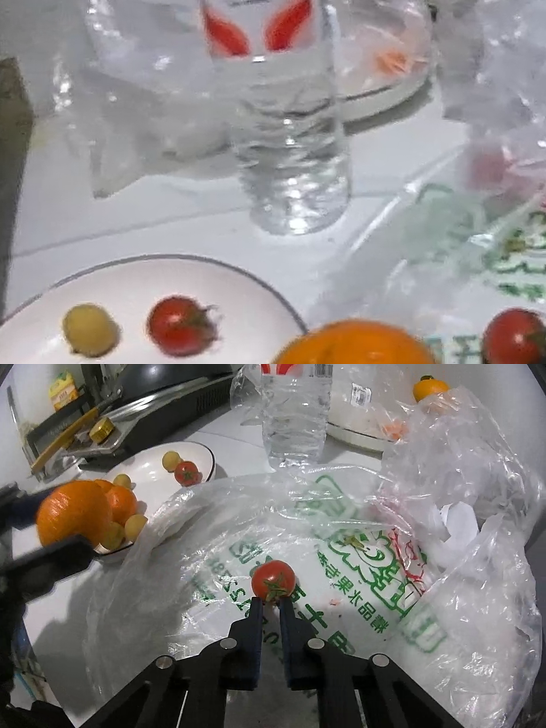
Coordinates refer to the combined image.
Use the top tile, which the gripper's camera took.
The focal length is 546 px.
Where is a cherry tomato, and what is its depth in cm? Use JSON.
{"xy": [179, 325], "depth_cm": 22.8}
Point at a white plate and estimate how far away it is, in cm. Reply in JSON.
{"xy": [138, 270], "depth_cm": 25.6}
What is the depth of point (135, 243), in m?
0.327
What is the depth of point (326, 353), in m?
0.110
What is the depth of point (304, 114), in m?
0.271
